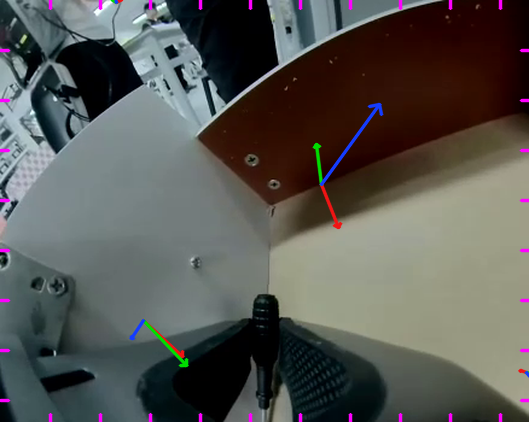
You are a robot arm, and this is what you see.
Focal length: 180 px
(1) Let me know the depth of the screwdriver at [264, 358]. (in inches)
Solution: 3.7 inches
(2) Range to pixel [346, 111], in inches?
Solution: 4.3 inches
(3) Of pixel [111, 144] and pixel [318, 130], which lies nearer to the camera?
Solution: pixel [111, 144]
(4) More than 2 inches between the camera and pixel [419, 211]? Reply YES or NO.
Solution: YES
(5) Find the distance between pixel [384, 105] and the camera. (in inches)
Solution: 4.0 inches
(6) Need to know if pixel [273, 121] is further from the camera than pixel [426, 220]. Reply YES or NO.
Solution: YES
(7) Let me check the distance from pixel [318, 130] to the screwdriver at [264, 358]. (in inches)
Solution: 6.2 inches
